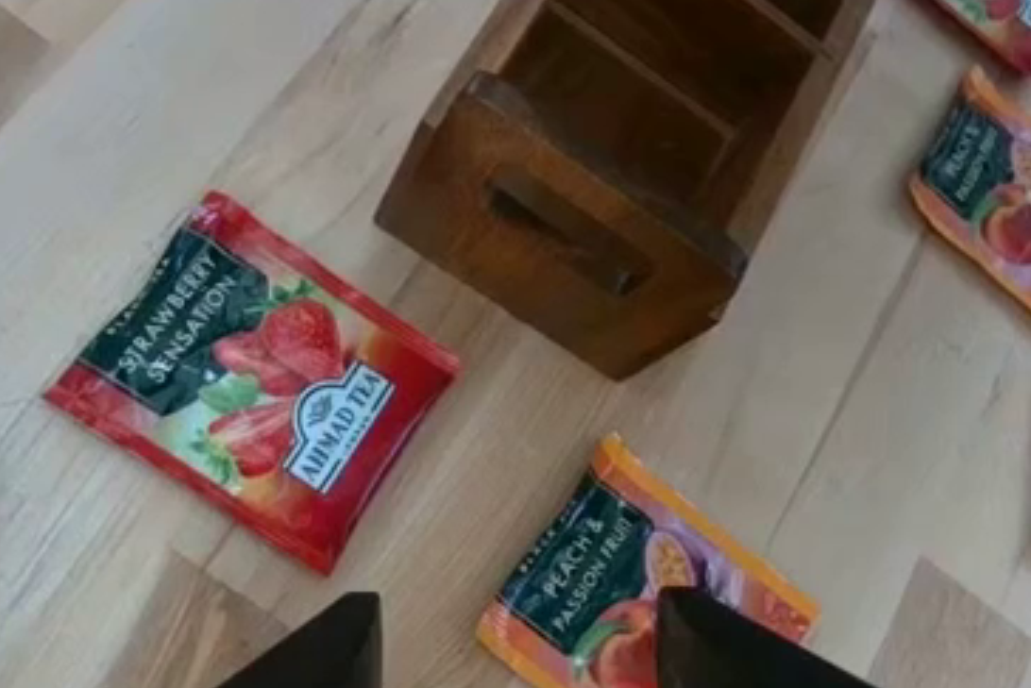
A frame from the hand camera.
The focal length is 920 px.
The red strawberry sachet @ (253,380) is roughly 7.1 centimeters across.
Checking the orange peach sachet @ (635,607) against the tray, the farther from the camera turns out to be the orange peach sachet.
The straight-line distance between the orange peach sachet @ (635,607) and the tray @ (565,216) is 9.8 centimeters.
